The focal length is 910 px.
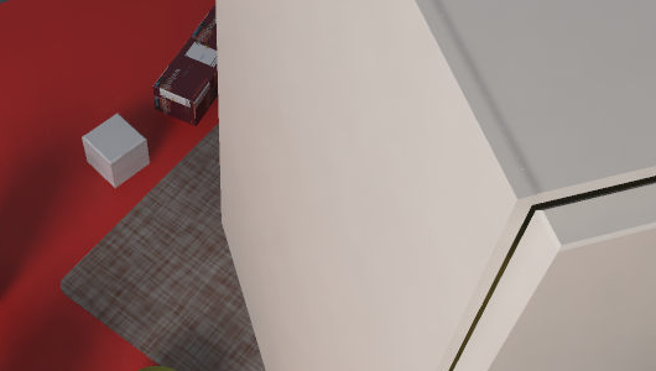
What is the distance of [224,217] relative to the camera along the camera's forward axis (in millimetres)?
751

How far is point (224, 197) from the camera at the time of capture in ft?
2.37

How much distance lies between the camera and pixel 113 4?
914mm

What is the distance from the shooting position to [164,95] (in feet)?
2.69

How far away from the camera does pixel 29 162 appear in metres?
0.80

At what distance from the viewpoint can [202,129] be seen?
835 mm

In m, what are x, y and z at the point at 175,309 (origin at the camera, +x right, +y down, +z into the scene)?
(-0.124, 0.101, 0.730)

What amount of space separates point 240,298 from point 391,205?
0.45 metres

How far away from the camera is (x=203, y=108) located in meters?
0.83

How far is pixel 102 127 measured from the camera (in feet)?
2.55

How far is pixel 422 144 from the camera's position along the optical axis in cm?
26.4

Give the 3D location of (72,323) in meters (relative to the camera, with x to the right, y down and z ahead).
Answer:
(-0.205, 0.111, 0.717)

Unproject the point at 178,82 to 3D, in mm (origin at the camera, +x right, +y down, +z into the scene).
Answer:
(-136, -94, 819)
